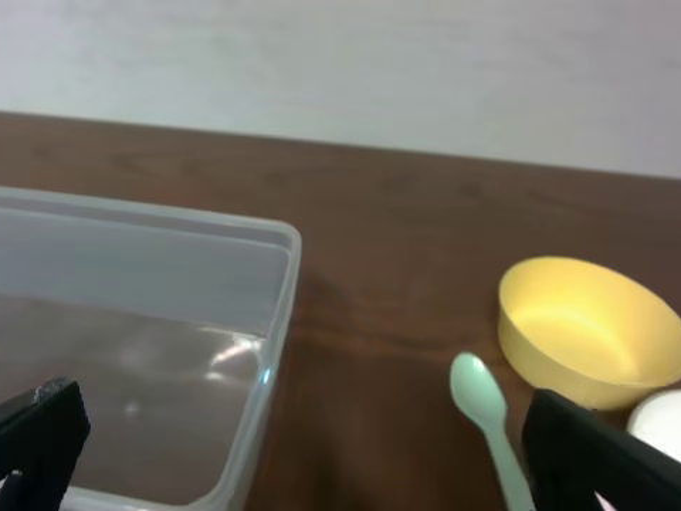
Along the camera's viewing axis, the spot at 529,118 is 55.9 cm out.
Seen from the camera, the spot at 57,183 lies at a depth of 48.5 cm.
The camera sees the spot at 128,454 at a depth of 26.6 cm.
Taking depth into account, the spot at 261,135 and the spot at 136,84 are 17.2 cm apart.
In this image, the depth of the spot at 136,84 is roughly 56.7 cm.
